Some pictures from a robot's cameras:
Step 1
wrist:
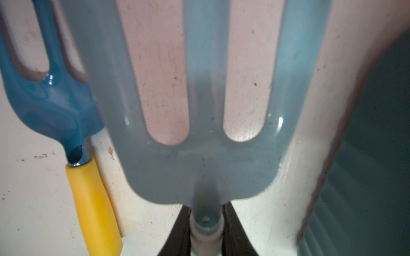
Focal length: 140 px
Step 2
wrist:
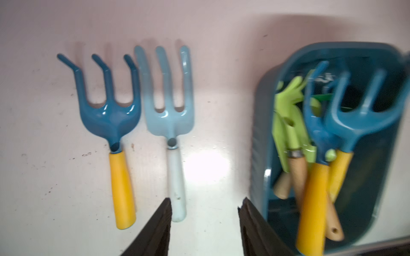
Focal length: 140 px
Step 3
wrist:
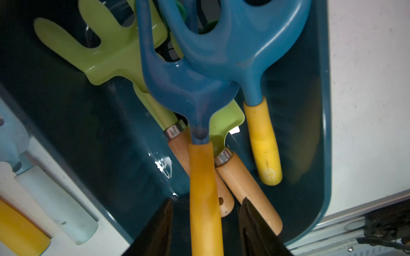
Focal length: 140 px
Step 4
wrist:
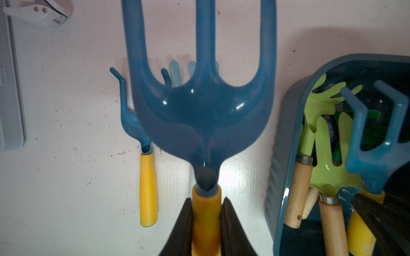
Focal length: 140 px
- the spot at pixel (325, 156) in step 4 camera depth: 179 millimeters
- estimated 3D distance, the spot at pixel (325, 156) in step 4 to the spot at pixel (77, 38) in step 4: 355 millimeters
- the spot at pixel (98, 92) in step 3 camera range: 120 millimeters
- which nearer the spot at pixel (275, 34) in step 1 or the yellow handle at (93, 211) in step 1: The spot at pixel (275, 34) in step 1
